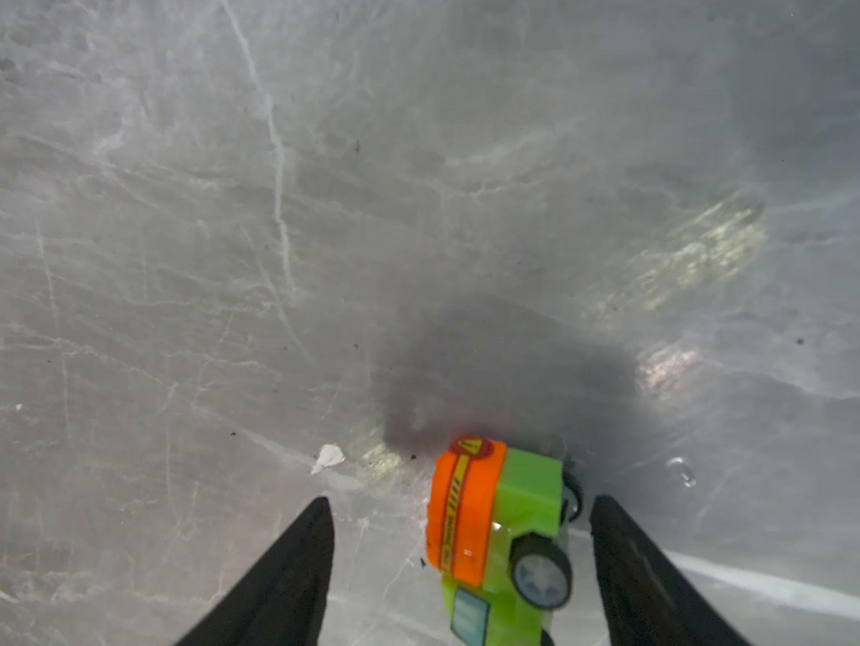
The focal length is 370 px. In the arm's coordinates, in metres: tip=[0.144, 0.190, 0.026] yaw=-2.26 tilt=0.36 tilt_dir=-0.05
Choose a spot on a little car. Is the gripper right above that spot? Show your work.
Little car: pixel (506, 497)
Going straight down, the gripper lands at: (457, 515)
Error right in the image: about 0.012 m
Error up in the image: about 0.010 m
Image right, in the arm's axes = (cos(yaw), sin(yaw)) = (cos(-2.26), sin(-2.26)) = (-0.636, -0.772)
Image up, in the arm's axes = (-sin(yaw), cos(yaw)) = (0.772, -0.636)
Move = error right * image right + error up * image up = 0.012 * (-0.636, -0.772) + 0.010 * (0.772, -0.636) = (0.000, -0.016) m
Goal = tip + move = (0.144, 0.190) + (0.000, -0.016) = (0.144, 0.174) m
Distance to move = sqrt(0.000^2 + (-0.016)^2) = 0.016 m
Lined up (within 0.02 m)? 0.016 < 0.02, so yes
